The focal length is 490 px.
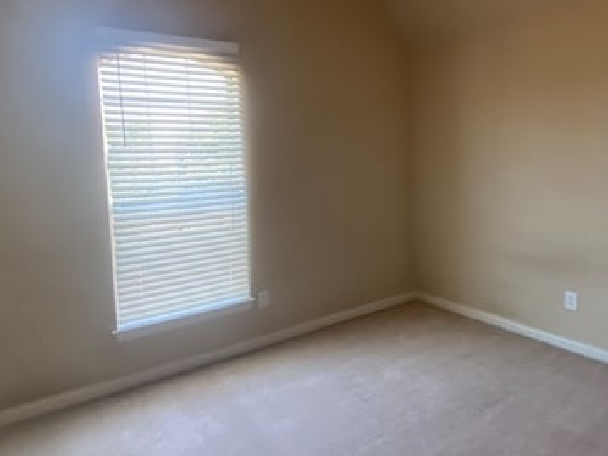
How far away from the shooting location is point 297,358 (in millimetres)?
3351

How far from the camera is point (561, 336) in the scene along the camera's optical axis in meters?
3.35

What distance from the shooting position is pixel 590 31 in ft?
9.54

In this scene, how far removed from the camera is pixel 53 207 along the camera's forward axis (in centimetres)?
272

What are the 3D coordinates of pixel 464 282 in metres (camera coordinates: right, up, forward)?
(1.32, -0.43, 3.98)

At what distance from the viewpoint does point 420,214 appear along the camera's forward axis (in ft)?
14.0

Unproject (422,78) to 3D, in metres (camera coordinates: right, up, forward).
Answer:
(1.01, 1.27, 4.03)

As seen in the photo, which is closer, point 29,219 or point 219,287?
point 29,219

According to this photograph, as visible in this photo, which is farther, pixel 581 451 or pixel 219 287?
pixel 219 287

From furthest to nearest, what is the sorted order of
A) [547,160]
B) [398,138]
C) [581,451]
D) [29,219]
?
[398,138], [547,160], [29,219], [581,451]

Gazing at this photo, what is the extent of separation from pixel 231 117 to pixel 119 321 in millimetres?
1421

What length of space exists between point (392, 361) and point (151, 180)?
6.23 ft

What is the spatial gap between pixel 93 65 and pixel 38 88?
31 centimetres

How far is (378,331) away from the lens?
375 cm

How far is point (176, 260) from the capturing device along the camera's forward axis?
3.14 metres

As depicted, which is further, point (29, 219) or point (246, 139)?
point (246, 139)

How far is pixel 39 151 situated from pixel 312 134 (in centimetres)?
177

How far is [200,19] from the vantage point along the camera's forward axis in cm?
301

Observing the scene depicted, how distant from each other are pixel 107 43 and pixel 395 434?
101 inches

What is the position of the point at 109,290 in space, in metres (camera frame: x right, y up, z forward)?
(-1.12, -0.35, 2.94)

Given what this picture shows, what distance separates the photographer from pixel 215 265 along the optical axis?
3288 mm

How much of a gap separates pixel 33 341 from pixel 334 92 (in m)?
2.52

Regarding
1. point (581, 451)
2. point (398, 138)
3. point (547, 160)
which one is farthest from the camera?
point (398, 138)
